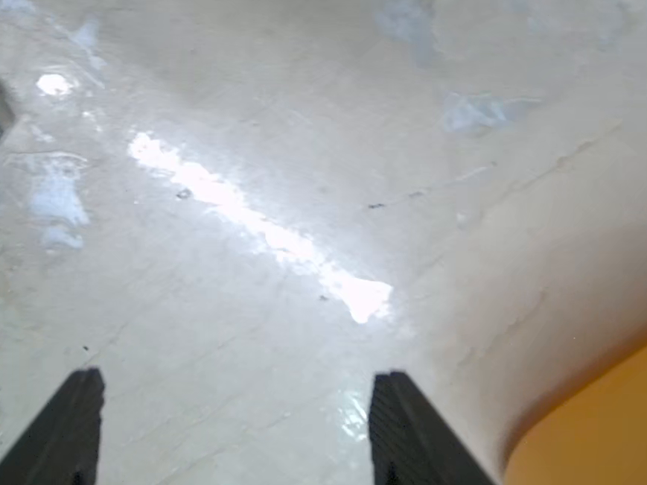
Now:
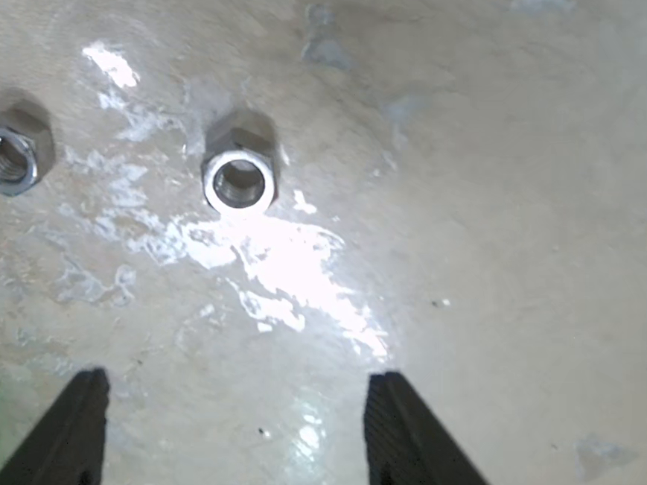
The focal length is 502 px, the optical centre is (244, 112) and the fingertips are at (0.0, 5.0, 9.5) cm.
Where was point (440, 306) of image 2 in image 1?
[184, 197]
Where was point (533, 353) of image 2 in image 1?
[274, 219]
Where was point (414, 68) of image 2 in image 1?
out of view
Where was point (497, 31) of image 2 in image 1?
out of view
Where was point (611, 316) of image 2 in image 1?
[321, 170]
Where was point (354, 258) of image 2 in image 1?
[100, 173]
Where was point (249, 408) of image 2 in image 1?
[68, 330]
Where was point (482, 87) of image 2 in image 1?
[142, 0]
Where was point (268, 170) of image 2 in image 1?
out of view
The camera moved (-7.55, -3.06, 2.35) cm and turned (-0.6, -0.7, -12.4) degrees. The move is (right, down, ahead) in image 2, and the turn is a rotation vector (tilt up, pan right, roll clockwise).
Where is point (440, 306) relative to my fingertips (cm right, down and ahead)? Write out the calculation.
In image 1: (184, 197)
Lens distortion: small
With the camera's turn undone = (184, 197) rotated by (0.6, 0.7, 12.4) degrees = (174, 177)
Disparity in x = 174 - 440 = -266 px
Pixels from centre = 174 - 244 = -70 px
Depth = (focal length * move right - pixels from centre * move ahead) / disparity = (502 * (-7.55) - (-70) * 2.35) / (-266) = (-3790.1 - (-164.5)) / (-266) = -3625.6 / (-266) = 13.6 cm
Right of the camera ≈ 5.4 cm
Down from the camera ≈ 4.9 cm
Offset = (right, down, depth) - fingertips = (5.4, 4.9, 13.6) - (0.0, 5.0, 9.5) = (5.4, -0.1, 4.1) cm
Between the fingers? no
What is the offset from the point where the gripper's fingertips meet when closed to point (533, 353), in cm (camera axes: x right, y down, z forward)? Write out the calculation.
In image 1: (274, 219)
Lens distortion: small
With the camera's turn undone = (274, 219) rotated by (0.6, 0.7, 12.4) degrees = (257, 218)
Disparity in x = 257 - 533 = -276 px
Pixels from centre = 257 - 244 = 13 px
Depth = (focal length * move right - pixels from centre * move ahead) / disparity = (502 * (-7.55) - 13 * 2.35) / (-276) = (-3790.1 - 30.55) / (-276) = -3820.65 / (-276) = 13.8 cm
Right of the camera ≈ 8.0 cm
Down from the camera ≈ 6.2 cm
Offset = (right, down, depth) - fingertips = (8.0, 6.2, 13.8) - (0.0, 5.0, 9.5) = (8.0, 1.2, 4.3) cm
Between the fingers? no
